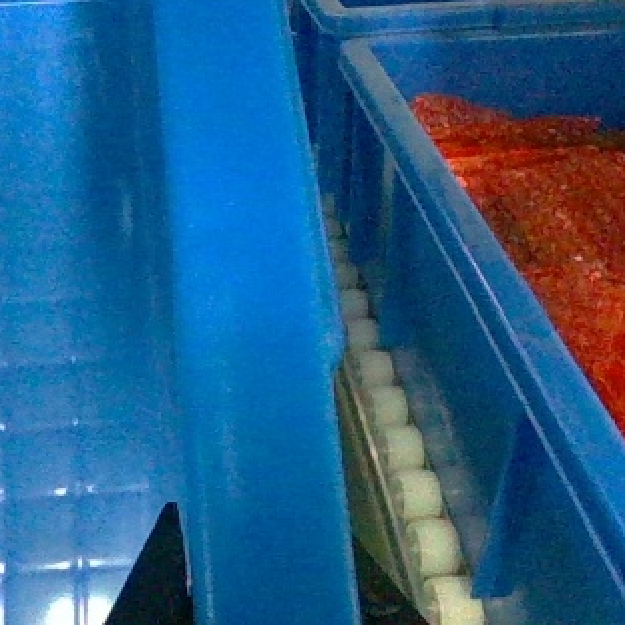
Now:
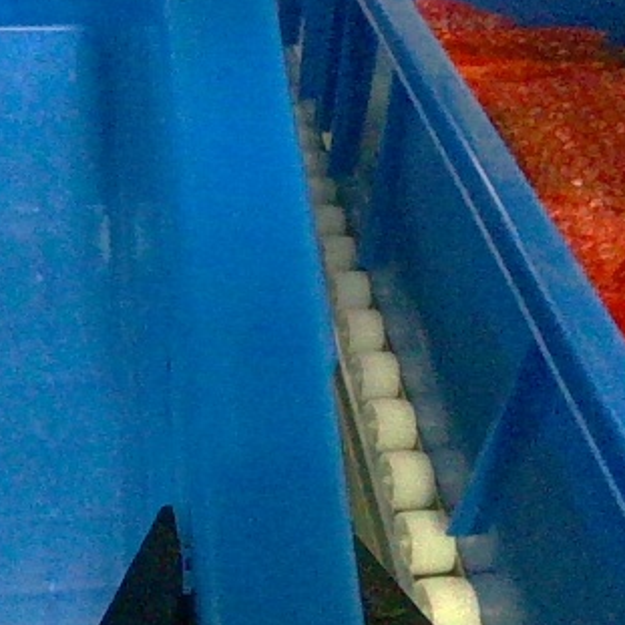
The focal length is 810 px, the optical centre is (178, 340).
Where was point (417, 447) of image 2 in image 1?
[442, 515]
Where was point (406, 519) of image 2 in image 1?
[435, 585]
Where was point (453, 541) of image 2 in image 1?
[480, 604]
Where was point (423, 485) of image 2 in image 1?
[449, 551]
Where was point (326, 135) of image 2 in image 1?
[345, 224]
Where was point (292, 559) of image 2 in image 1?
moved
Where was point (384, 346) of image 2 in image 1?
[409, 420]
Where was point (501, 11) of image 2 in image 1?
[498, 105]
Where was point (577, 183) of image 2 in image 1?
[577, 258]
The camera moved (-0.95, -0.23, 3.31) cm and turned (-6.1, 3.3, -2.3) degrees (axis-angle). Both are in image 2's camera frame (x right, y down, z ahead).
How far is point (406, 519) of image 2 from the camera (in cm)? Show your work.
Same point in image 1: (435, 585)
Lens distortion: small
Without the rotation = (435, 585) rotated by (6.1, -3.3, 2.3) degrees = (371, 499)
Parallax in x = 371 - 406 = -35 px
Pixels from centre = 371 - 178 = 193 px
Depth = (focal length × move right - pixels from centre × move ahead) / parallax = (810 × (-0.95) - 193 × 3.31) / (-35) = (-769.5 - 638.83) / (-35) = -1408.33 / (-35) = 40.2 cm
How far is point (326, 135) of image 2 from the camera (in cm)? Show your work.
Same point in image 1: (345, 224)
Lens distortion: small
Without the rotation = (345, 224) rotated by (6.1, -3.3, 2.3) degrees = (306, 142)
Parallax in x = 306 - 326 = -20 px
Pixels from centre = 306 - 178 = 128 px
Depth = (focal length × move right - pixels from centre × move ahead) / parallax = (810 × (-0.95) - 128 × 3.31) / (-20) = (-769.5 - 423.68) / (-20) = -1193.18 / (-20) = 59.7 cm
